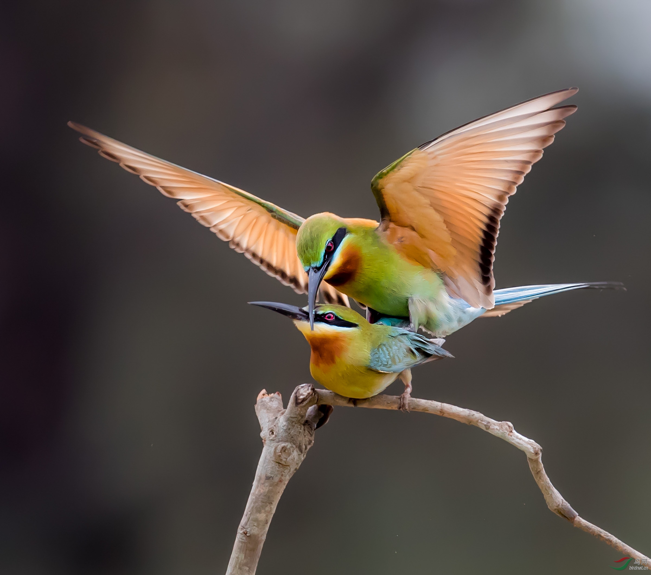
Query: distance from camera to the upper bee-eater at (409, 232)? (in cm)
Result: 51.6cm
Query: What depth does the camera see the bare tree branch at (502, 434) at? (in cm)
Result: 50.0cm
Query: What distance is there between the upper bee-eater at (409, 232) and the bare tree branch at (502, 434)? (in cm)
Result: 12.8cm
